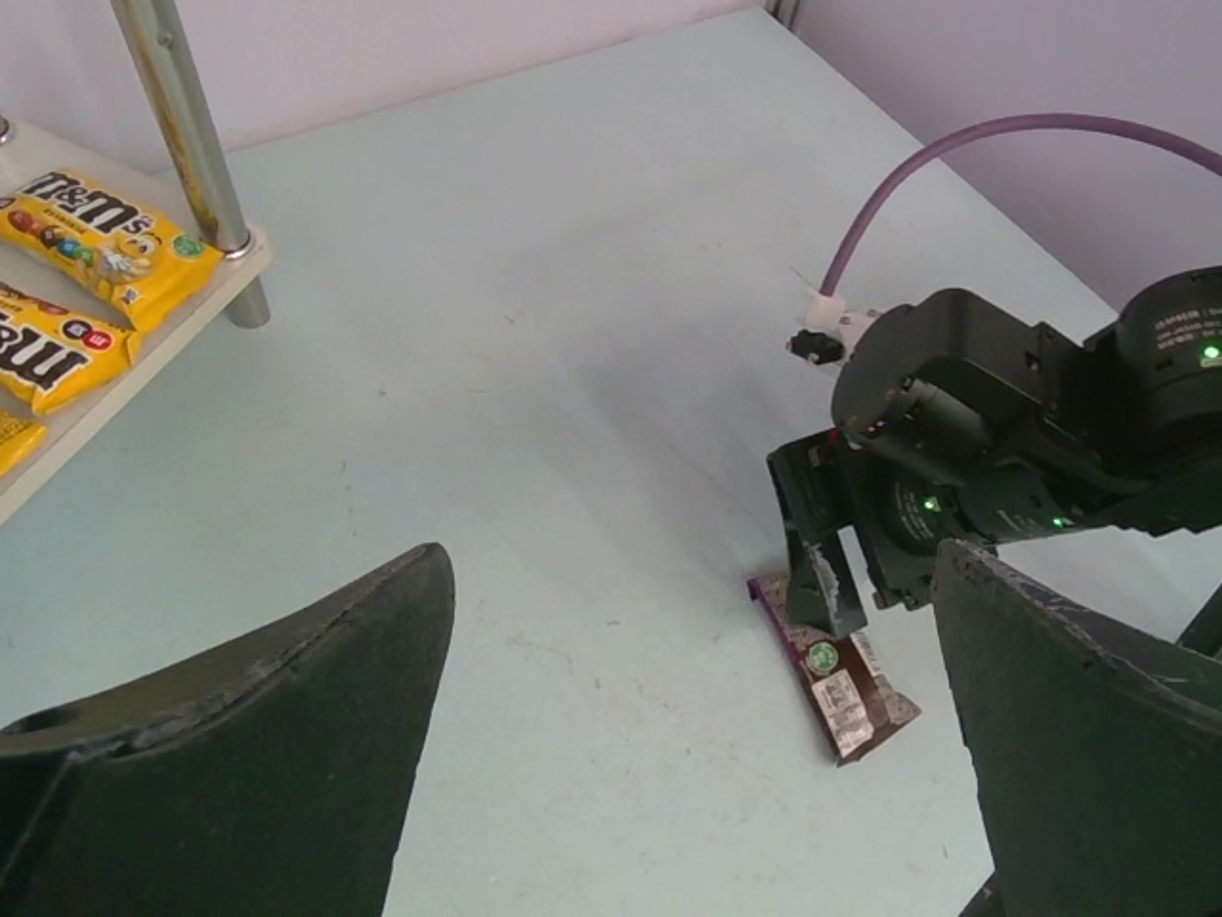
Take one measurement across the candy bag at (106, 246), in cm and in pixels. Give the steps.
Actual size ≈ 10.8 cm
Edge pixels: (12, 193), (190, 294)
Apparent size = √((190 - 12)² + (294 - 193)²) = 205 px
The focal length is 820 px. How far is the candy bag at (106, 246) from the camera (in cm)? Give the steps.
Depth = focal length · actual size / apparent size = 820 · 10.8 / 205 = 43.2 cm
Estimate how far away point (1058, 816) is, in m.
0.10
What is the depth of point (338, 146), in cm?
63.5
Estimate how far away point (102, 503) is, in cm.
45.4
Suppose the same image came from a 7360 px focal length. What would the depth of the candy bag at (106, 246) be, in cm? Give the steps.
Depth = focal length · actual size / apparent size = 7360 · 10.8 / 205 = 387.7 cm
